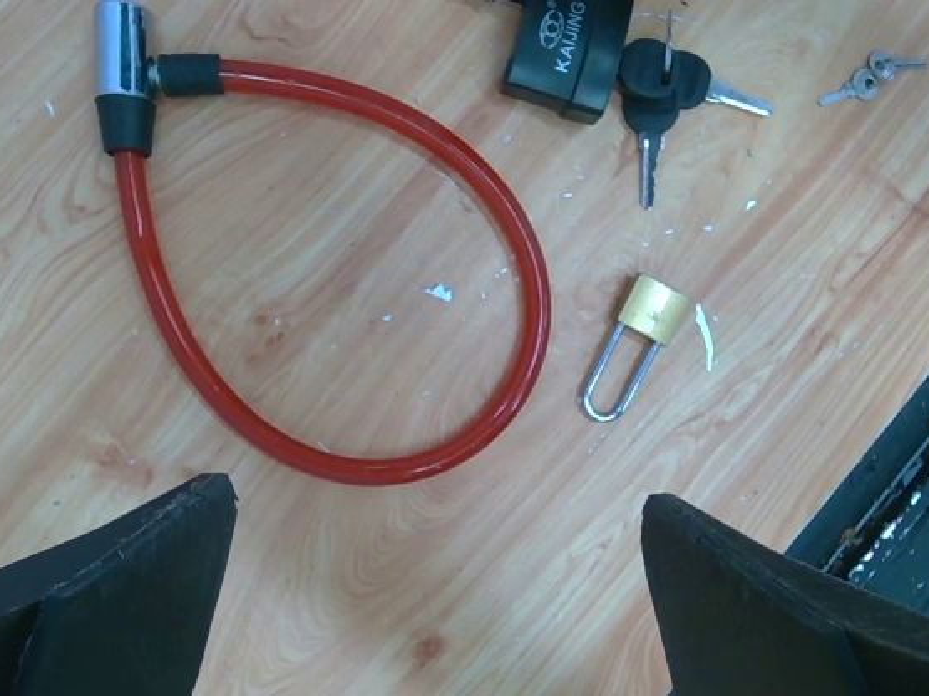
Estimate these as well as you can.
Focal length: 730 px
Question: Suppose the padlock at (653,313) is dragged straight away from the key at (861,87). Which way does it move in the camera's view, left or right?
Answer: left

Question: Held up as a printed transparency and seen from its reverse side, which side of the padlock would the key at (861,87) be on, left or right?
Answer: left

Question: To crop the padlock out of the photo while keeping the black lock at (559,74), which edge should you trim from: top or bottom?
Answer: bottom

